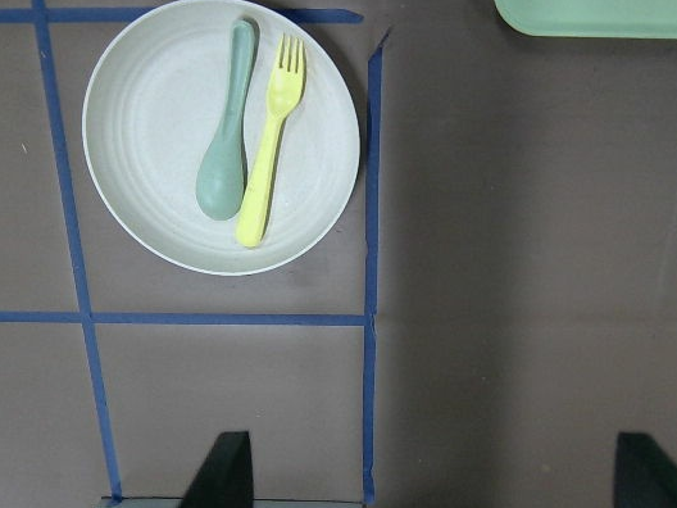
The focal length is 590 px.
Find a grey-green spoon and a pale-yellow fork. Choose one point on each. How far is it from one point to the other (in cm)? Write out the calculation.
Grey-green spoon: at (223, 139), depth ≈ 45.5 cm
Pale-yellow fork: at (271, 139), depth ≈ 44.7 cm
Difference in the image plane ≈ 3.8 cm
Depth difference = 45.5 - 44.7 = 0.8 cm
Straight-line distance = sqrt(difference in the image plane^2 + depth difference^2) = sqrt(3.8^2 + 0.8^2) = 3.9 cm
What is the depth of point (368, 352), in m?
0.516
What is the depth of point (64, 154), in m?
0.465
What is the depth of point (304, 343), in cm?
51.4
